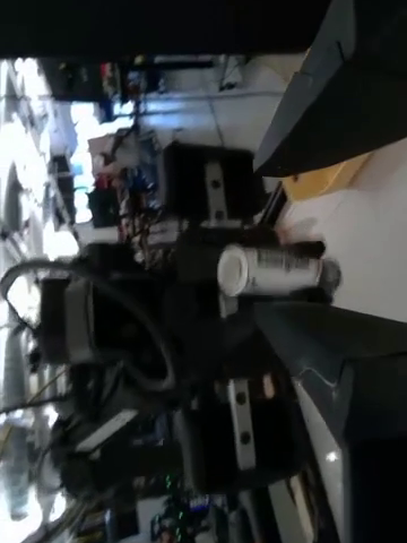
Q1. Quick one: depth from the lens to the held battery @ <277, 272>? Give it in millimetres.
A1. 120

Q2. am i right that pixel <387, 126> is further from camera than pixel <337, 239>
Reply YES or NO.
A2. NO

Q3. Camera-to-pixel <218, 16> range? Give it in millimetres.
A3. 1308

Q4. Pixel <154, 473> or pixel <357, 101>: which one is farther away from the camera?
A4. pixel <154, 473>

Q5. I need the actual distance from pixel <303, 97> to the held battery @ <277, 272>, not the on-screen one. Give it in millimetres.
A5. 60

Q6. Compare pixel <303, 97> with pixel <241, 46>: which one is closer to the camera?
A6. pixel <303, 97>

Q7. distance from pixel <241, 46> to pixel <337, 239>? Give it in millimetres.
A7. 1294

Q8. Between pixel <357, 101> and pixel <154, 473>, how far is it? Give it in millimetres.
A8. 530

